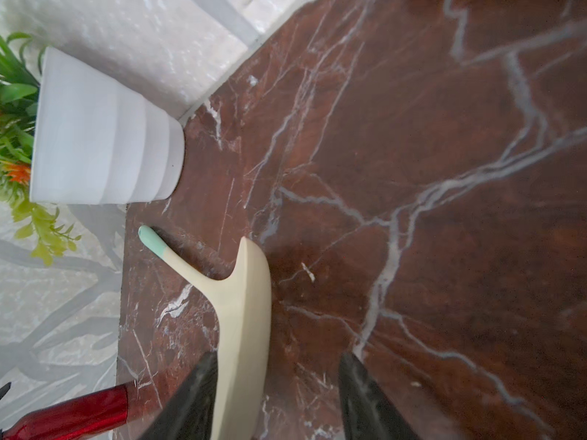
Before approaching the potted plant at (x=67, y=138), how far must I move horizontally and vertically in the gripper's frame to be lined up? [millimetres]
The gripper should go 161 millimetres to the left and 57 millimetres up.
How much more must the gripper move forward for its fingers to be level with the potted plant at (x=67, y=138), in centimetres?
Something like 13.3 centimetres.
